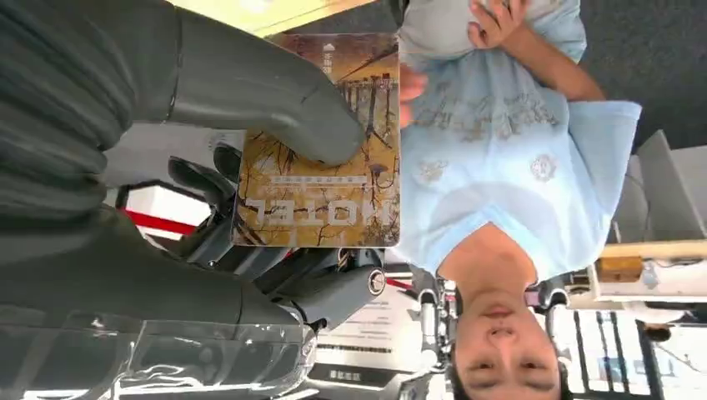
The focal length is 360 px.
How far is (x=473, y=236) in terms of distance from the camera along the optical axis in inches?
24.17

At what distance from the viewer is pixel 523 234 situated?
0.601 meters

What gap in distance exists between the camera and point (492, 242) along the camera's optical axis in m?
0.603

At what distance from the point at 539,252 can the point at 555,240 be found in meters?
0.034

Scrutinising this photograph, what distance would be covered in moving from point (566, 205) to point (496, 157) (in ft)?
0.454

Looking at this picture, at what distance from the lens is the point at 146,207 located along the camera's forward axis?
2963 millimetres

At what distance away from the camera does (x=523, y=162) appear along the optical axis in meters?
0.598

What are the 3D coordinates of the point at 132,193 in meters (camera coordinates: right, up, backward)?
(-1.876, 0.075, -3.040)

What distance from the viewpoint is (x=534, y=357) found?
502mm

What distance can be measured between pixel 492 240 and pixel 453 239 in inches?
2.51

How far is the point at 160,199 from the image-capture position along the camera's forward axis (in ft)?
9.774

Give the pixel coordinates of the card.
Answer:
(321, 196)

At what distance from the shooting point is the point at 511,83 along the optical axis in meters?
0.634

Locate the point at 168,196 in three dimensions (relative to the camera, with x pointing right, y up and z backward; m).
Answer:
(-1.550, 0.053, -3.006)
